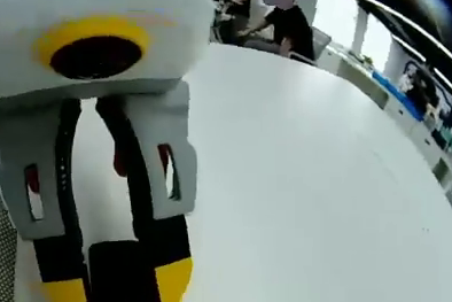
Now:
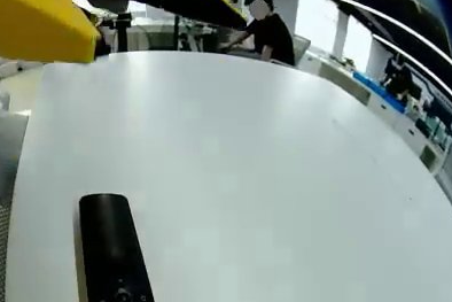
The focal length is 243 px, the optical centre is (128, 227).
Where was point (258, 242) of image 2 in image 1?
[268, 284]
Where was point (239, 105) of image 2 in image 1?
[258, 109]
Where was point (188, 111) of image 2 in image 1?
[204, 115]
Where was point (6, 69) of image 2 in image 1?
hidden
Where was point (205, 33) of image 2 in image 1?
[223, 20]
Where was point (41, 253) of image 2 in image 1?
hidden
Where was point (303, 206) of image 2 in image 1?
[317, 239]
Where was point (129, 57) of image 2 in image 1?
hidden
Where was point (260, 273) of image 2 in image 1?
out of view
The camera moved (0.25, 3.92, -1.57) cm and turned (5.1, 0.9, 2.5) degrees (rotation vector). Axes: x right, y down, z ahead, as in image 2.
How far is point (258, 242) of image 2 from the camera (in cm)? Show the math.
Match in image 1: (268, 284)
Lens distortion: too large to triangulate
Depth ~ 16.5 cm
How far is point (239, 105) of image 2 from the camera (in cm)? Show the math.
Match in image 1: (258, 109)
Lens distortion: too large to triangulate
Depth ~ 31.9 cm
